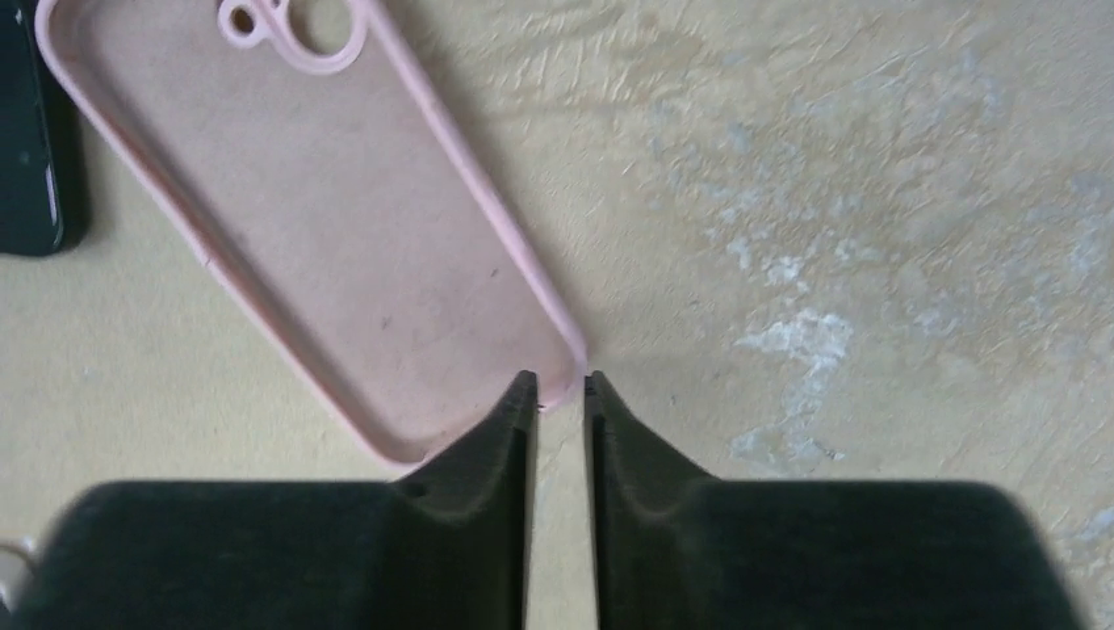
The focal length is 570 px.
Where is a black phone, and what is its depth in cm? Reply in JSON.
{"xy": [44, 200], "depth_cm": 15.3}
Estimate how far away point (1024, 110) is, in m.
0.147
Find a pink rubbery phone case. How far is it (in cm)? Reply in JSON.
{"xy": [292, 147], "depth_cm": 15.2}
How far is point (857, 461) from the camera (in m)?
0.184
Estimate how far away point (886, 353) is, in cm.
17.1
